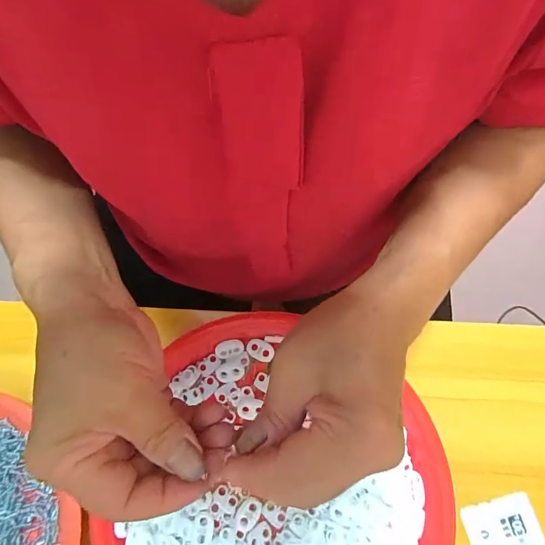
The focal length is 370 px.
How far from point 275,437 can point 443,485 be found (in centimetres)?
14.2

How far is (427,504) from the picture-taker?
24.9 cm

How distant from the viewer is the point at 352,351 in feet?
0.55

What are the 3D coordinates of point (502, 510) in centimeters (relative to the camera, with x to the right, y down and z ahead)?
(16.2, 16.8, 26.2)

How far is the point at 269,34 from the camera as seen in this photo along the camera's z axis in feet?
0.43

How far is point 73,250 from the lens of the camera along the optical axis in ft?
0.71

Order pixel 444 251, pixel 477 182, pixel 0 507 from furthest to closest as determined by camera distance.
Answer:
pixel 0 507
pixel 477 182
pixel 444 251

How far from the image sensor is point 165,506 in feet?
0.57

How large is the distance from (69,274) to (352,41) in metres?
0.17

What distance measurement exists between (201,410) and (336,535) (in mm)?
139

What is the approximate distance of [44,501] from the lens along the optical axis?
275 mm

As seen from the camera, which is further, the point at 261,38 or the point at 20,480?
the point at 20,480

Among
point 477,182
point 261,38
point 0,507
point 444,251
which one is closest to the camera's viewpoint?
point 261,38

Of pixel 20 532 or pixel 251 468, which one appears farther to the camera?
pixel 20 532

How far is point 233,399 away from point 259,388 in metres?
0.02

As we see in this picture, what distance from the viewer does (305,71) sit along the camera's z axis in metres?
0.14

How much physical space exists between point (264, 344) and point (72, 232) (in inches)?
6.18

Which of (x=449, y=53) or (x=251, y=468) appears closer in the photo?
(x=449, y=53)

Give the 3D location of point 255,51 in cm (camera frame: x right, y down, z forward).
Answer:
(-0.6, -8.2, 13.8)

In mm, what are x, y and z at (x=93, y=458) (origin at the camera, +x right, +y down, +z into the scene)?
(-81, 84, 168)

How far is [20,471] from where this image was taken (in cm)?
28.1

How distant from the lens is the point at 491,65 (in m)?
0.15
